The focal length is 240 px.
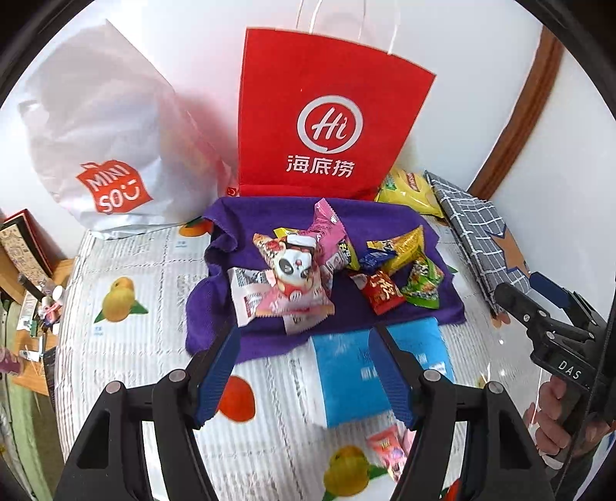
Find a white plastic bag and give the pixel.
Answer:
[100, 153]

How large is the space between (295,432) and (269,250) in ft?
0.62

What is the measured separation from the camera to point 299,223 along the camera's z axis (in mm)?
357

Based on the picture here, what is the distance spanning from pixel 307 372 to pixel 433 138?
21.39 inches

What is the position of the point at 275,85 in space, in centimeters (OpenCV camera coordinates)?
(-3.2, -20.1, 20.4)

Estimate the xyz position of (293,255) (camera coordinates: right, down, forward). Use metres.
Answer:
(-0.010, -0.011, 0.215)

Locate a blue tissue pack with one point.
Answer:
[369, 370]

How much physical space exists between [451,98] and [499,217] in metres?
0.35

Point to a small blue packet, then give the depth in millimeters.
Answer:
[375, 259], 304 millimeters

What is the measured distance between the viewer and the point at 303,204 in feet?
1.14

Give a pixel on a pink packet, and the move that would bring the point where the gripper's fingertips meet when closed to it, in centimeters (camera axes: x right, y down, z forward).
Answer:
[327, 231], offset (2.7, -7.7, 13.9)

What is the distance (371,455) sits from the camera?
0.648 ft

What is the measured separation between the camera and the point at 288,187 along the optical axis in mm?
338

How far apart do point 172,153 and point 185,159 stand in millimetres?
26

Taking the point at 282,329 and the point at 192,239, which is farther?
the point at 192,239

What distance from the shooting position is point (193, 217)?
12.65 inches

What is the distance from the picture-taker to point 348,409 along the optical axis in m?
0.18

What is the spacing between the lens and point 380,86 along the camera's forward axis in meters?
0.21

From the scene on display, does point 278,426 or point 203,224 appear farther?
point 203,224

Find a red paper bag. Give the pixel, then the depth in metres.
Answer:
(327, 115), 0.246 metres

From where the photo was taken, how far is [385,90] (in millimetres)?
215

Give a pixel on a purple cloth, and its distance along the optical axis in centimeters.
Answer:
(269,339), 22.3 centimeters

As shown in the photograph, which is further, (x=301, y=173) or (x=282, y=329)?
(x=301, y=173)
